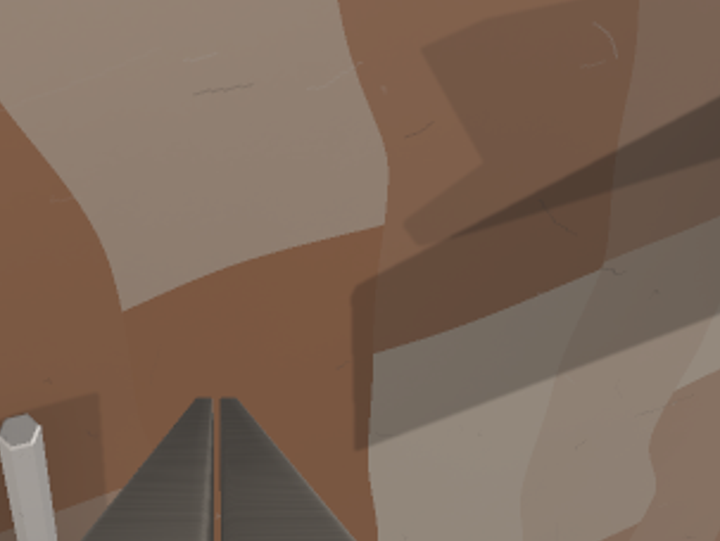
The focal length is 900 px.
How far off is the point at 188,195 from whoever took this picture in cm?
It's roughly 10.3 cm from the lens.

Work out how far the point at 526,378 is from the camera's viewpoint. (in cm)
It's about 17.1 cm away.

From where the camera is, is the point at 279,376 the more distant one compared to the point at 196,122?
yes

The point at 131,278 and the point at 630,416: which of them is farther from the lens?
The point at 630,416 lies farther out.

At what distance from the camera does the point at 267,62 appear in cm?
Maybe 9.5 cm.

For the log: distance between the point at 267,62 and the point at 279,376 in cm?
Approximately 5.8 cm.

